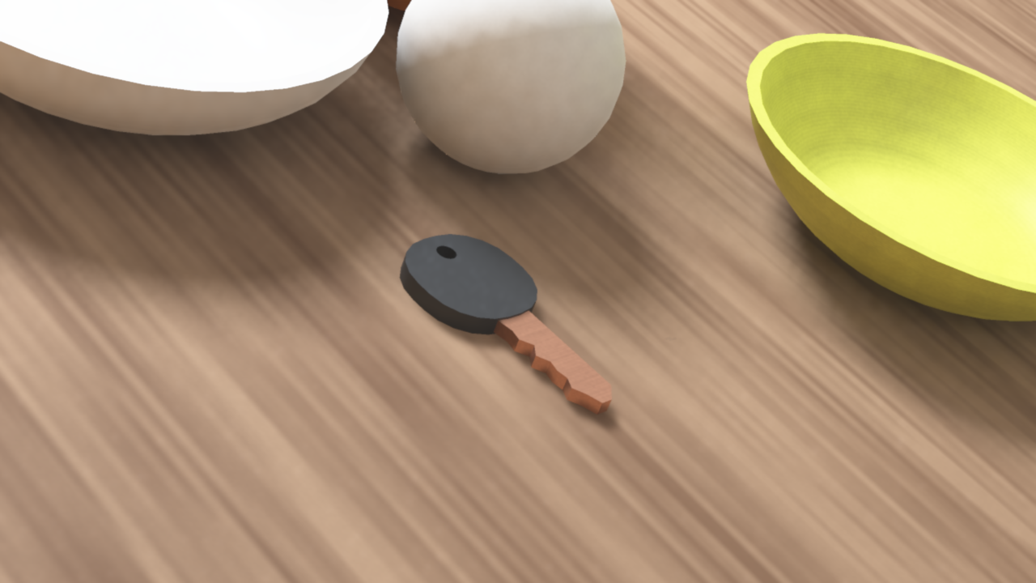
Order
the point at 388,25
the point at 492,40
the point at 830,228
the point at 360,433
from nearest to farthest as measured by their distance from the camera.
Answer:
the point at 360,433 < the point at 492,40 < the point at 830,228 < the point at 388,25

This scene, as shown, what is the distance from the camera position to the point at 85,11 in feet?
1.311

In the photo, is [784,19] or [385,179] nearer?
[385,179]

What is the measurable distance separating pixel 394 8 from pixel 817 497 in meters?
0.163

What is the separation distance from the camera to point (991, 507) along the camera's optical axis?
1.215 feet

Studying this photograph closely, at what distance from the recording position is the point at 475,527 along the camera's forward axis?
0.319 m

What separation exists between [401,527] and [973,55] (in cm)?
28.8

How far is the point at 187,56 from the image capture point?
0.399 metres

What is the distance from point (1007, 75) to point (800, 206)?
154 millimetres

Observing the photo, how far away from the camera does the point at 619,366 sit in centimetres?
36.8

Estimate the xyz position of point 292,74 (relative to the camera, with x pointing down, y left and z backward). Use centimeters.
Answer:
(-4.3, 4.5, -39.7)

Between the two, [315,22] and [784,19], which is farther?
[784,19]

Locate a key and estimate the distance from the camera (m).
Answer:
(498,305), 0.364 m

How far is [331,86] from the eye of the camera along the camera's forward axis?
0.371 metres

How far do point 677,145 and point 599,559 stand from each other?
14.6 centimetres

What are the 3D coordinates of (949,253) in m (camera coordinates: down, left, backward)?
(-0.008, -0.095, -0.437)

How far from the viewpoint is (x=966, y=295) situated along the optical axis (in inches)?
15.61

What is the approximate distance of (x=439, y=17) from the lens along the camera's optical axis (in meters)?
0.383
